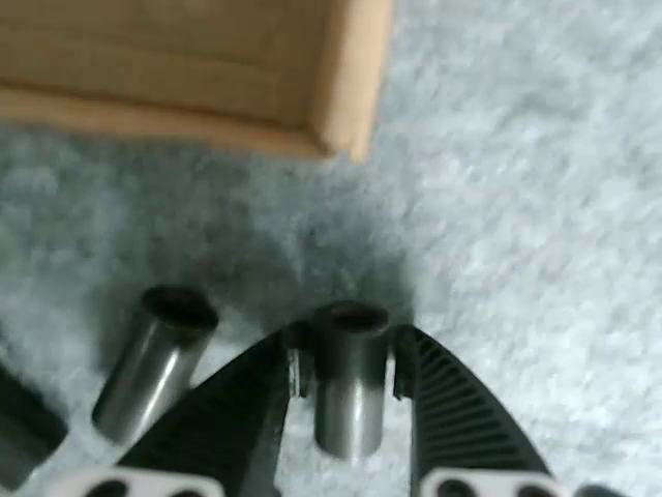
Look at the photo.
From the image, the width of the dark metal sleeve near (176, 320) is estimated at 1.5 centimetres.
Relative to the camera, the cardboard box near (276, 77) sits at a depth of 9.7 centimetres.
Measured end to end, the dark metal sleeve near (176, 320) is approximately 3.7 centimetres.
Looking through the camera, the dark metal sleeve near (176, 320) is about 10.1 centimetres away.
